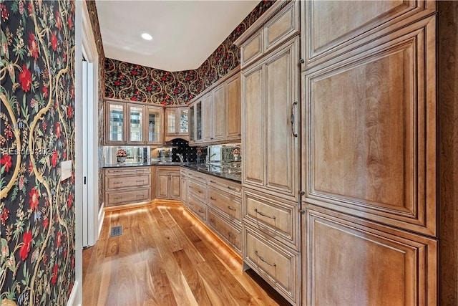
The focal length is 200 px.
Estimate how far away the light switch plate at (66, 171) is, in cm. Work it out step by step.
Edges: (66, 160), (66, 179)
Actual size ≈ 12.1 cm
Apparent size = 179 − 160 = 19 px
Distance = focal length × actual size ÷ apparent size = 200 × 12.1 ÷ 19 = 127.4 cm
